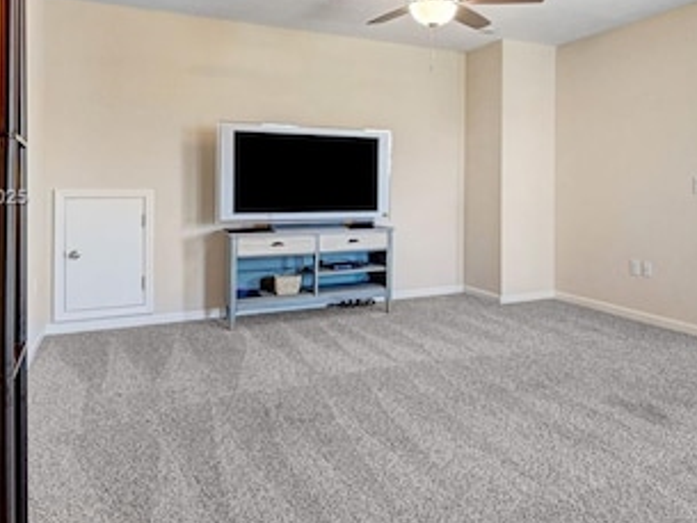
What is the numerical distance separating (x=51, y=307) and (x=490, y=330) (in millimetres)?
3225

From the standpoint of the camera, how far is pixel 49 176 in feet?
15.7

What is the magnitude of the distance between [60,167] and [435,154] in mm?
3149

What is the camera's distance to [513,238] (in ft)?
18.0

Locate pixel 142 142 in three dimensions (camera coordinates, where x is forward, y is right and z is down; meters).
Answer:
(4.99, -1.55, -0.97)

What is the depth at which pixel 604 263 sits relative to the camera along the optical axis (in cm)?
500

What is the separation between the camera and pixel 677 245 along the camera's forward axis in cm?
423

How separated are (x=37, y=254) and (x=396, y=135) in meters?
3.01

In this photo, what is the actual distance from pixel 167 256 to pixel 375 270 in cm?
169

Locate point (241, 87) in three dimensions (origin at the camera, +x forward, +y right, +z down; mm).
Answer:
(5192, -865, -1504)

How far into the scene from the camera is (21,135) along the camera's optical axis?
1440mm

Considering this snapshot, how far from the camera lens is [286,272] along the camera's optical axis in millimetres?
5218

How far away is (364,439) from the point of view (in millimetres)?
2721

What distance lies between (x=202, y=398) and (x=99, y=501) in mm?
988

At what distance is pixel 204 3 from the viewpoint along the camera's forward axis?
15.2 feet

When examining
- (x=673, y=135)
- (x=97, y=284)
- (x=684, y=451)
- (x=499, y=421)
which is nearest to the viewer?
(x=684, y=451)

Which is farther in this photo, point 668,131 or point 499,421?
point 668,131

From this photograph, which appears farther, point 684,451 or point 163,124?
point 163,124

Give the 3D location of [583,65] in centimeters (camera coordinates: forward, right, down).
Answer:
(508, 222, -185)

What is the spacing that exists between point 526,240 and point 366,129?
73.8 inches

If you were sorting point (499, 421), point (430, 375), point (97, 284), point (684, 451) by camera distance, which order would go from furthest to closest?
point (97, 284) → point (430, 375) → point (499, 421) → point (684, 451)

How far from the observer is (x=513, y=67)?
17.4ft
